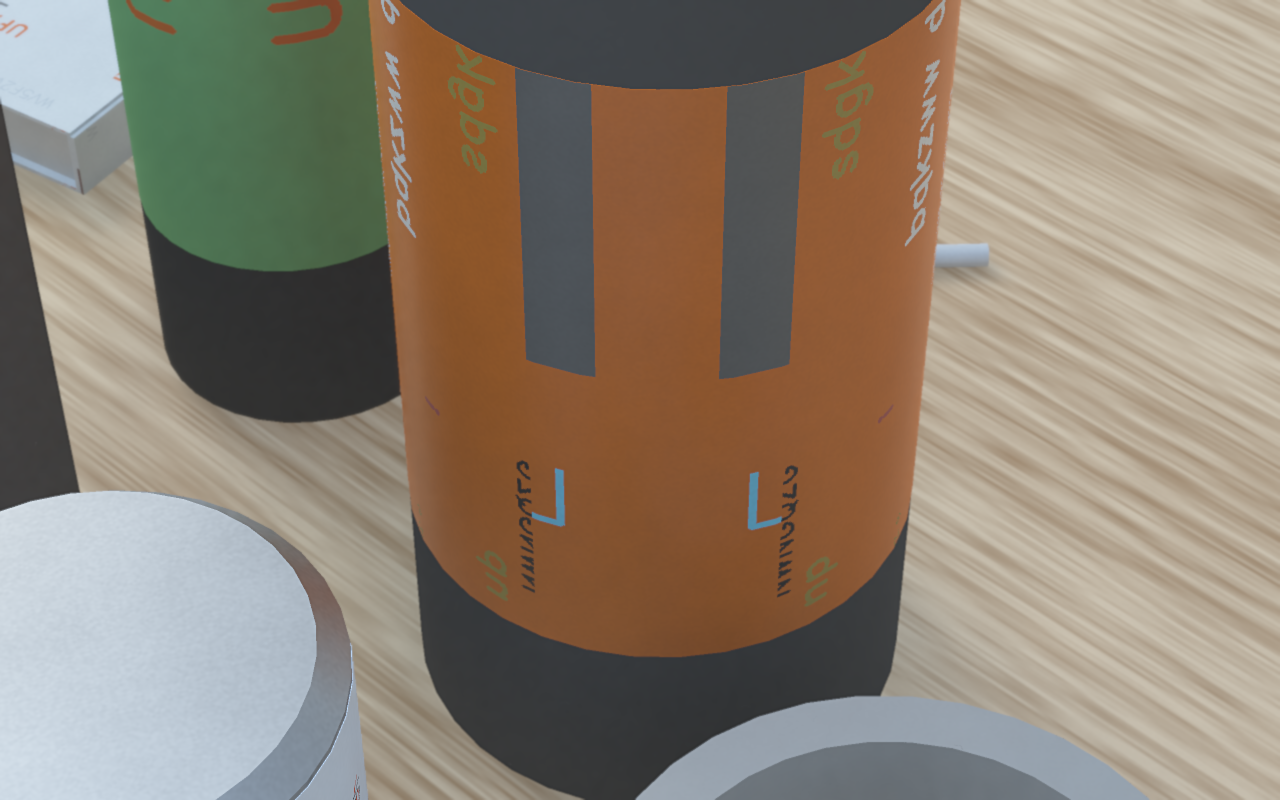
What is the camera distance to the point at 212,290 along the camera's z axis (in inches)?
20.39

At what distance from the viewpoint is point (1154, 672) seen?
0.491m

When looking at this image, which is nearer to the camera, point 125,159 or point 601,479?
point 601,479

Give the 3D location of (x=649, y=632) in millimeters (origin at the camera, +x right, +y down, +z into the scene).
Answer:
(2, 38, 436)

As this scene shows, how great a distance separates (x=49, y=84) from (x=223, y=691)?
0.965 feet

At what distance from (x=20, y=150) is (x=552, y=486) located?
0.747ft

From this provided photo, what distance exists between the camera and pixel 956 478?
1.728 feet

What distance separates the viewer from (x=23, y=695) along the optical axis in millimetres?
328

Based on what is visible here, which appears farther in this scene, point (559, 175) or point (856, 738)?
point (856, 738)

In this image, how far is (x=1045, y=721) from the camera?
1.582 feet

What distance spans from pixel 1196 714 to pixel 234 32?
0.687ft

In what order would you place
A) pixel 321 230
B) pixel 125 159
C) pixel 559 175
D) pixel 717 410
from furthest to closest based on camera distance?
1. pixel 125 159
2. pixel 321 230
3. pixel 717 410
4. pixel 559 175

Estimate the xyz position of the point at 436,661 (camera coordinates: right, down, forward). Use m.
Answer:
(-0.036, 0.046, 0.479)

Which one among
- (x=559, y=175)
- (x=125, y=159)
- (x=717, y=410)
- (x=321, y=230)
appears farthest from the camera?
(x=125, y=159)

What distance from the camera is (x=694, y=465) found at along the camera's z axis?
1.346ft

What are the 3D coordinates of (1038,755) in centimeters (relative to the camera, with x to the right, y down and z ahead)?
(6.1, 5.5, 41.5)

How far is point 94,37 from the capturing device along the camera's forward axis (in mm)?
604

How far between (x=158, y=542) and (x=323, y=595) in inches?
0.90

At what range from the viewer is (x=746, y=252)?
38.3cm

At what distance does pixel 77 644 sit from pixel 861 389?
136mm

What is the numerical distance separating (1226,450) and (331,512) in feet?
0.578

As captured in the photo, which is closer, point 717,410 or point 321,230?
point 717,410

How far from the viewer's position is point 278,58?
0.477m
